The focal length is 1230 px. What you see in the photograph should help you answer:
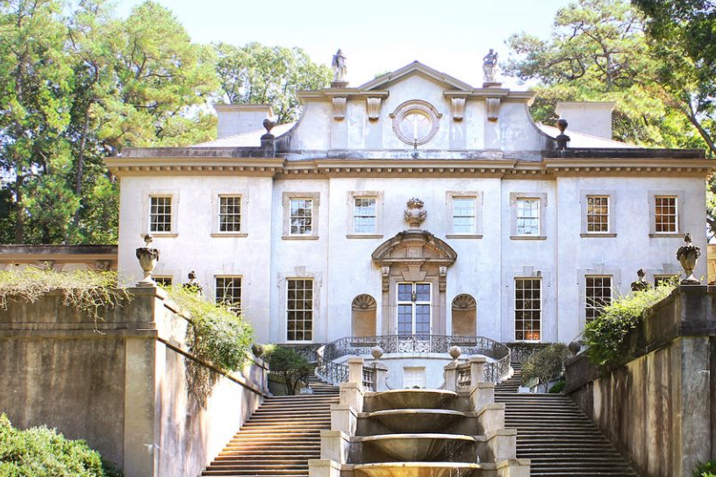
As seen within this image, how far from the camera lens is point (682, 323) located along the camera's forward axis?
19.7m

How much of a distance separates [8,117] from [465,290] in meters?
20.5

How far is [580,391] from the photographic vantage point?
28072 mm

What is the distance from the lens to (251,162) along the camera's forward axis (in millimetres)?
39787

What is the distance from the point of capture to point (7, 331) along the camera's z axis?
2045cm

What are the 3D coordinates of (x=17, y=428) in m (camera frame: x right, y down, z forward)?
(-5.55, 3.11, 20.23)

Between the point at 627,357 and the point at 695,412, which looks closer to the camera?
the point at 695,412

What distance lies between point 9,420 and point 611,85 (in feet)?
125

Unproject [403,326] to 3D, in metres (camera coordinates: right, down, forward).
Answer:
(1.48, 2.88, 39.95)

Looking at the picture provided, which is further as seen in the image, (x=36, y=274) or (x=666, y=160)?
(x=666, y=160)

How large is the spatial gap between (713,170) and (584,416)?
16.0 metres

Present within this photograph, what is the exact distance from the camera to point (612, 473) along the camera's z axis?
22503 mm

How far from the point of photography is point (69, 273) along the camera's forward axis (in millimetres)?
21200

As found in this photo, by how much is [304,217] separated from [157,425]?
67.9 ft

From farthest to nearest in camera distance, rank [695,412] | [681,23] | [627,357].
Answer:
1. [681,23]
2. [627,357]
3. [695,412]

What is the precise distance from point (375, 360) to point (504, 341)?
244 inches

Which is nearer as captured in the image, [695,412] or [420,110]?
[695,412]

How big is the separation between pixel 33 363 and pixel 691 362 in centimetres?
1075

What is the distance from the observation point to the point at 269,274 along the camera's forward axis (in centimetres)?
3971

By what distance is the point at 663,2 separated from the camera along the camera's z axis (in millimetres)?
33438

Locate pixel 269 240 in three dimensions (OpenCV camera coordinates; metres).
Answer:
(-2.85, 0.07, 39.86)

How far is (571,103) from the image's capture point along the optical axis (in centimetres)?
4419

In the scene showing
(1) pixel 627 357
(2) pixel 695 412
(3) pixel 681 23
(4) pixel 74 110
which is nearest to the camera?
(2) pixel 695 412
